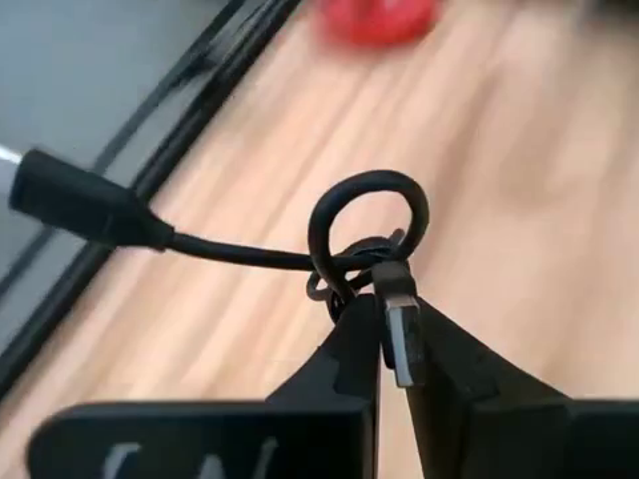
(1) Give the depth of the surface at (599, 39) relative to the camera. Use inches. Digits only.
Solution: 16.7
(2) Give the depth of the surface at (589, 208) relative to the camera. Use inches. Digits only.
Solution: 13.8
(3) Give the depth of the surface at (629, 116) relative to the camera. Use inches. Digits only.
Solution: 15.0
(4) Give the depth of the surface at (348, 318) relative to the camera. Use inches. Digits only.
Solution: 3.5
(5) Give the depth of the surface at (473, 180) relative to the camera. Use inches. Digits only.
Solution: 15.2
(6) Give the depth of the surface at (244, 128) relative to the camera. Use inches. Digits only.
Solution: 18.3
